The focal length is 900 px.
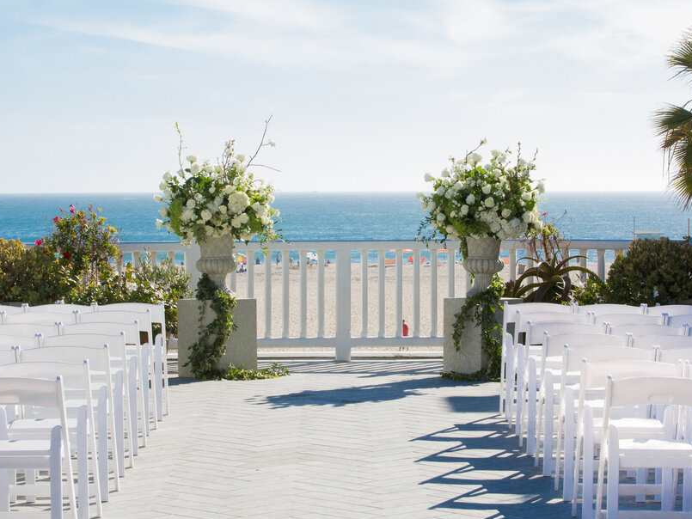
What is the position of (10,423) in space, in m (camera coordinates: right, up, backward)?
(-1.96, -0.96, -5.17)

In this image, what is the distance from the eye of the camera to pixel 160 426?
6.84 metres

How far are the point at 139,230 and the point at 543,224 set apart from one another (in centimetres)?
7048

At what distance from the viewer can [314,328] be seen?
2328 centimetres

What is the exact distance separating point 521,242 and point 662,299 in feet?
5.82

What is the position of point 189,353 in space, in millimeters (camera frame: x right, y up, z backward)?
(-1561, -939, -8881)

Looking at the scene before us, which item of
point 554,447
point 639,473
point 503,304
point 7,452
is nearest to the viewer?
point 7,452

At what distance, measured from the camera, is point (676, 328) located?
596cm

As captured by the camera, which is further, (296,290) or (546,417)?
(296,290)

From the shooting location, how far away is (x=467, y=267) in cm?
887

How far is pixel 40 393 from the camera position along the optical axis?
13.4 ft

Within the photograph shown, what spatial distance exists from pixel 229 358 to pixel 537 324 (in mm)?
3494

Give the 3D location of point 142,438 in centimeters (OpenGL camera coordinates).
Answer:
(-148, -130, -646)

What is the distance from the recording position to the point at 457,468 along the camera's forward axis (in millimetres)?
5690

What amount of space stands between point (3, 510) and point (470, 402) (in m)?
4.36

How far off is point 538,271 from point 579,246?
842mm

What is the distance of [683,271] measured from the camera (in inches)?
351

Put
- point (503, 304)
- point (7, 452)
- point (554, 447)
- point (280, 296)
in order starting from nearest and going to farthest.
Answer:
point (7, 452)
point (554, 447)
point (503, 304)
point (280, 296)

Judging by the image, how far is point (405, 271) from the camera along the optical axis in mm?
42933

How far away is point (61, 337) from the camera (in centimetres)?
570

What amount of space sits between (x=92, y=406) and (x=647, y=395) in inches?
111

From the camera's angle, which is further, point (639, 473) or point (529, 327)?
point (529, 327)
